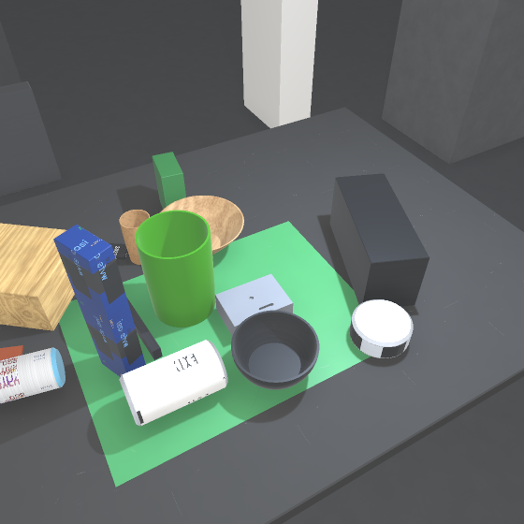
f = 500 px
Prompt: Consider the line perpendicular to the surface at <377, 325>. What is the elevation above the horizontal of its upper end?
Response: About 90°.

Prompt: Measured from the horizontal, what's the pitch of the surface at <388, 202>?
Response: About 0°.

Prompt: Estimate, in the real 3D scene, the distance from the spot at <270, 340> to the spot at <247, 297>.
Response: About 3 in.

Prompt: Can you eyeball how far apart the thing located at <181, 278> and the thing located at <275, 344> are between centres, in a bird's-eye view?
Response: About 7 in.

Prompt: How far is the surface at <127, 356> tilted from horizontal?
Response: About 90°.

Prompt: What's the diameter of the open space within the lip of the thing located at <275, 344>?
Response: About 4 in.

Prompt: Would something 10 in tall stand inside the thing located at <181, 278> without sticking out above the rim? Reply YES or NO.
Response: NO.

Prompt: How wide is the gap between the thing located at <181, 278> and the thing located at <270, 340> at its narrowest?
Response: About 3 in.

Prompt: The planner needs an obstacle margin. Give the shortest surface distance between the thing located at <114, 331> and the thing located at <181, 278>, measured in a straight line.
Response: About 3 in.

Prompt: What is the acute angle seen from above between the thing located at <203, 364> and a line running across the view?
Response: About 28°.

